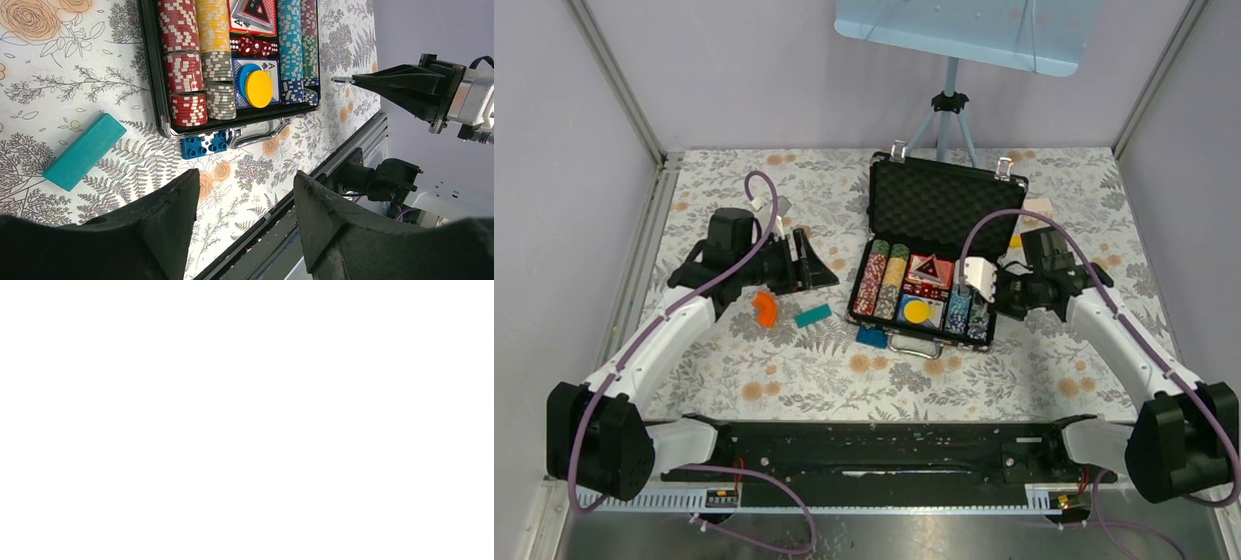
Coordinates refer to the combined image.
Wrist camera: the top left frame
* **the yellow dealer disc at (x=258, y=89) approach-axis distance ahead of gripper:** 19.0 cm
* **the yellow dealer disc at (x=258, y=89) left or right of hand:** right
